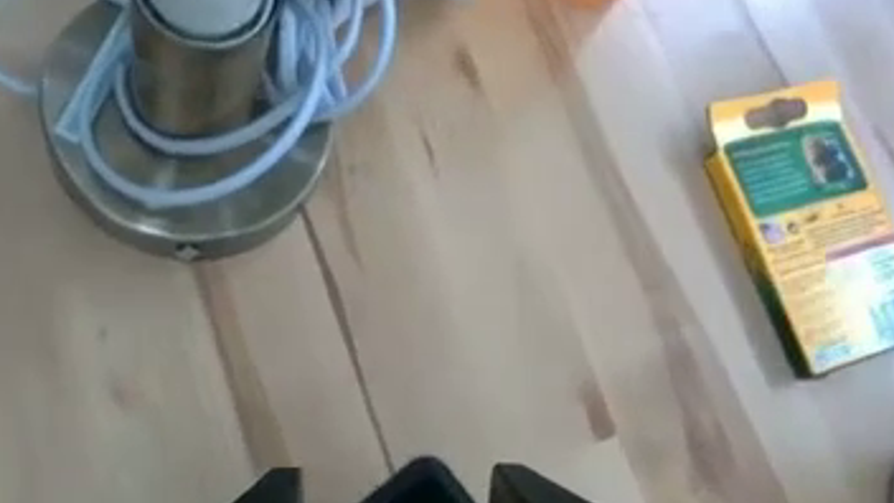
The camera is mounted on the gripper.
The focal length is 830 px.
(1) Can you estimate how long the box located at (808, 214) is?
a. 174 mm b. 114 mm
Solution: b
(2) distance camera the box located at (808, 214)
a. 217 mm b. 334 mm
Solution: b
